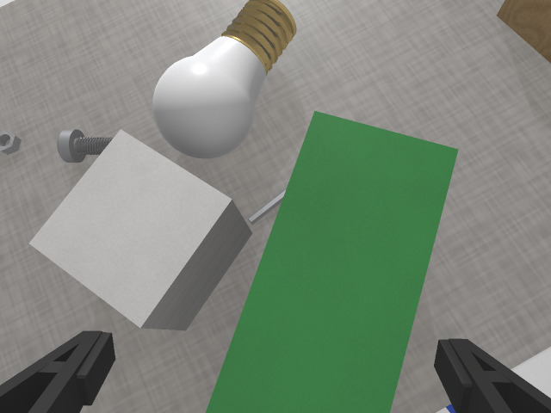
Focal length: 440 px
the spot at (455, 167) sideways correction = 3.0 in right.
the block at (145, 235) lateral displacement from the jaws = 1.7 in left.
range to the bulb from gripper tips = 4.1 in.
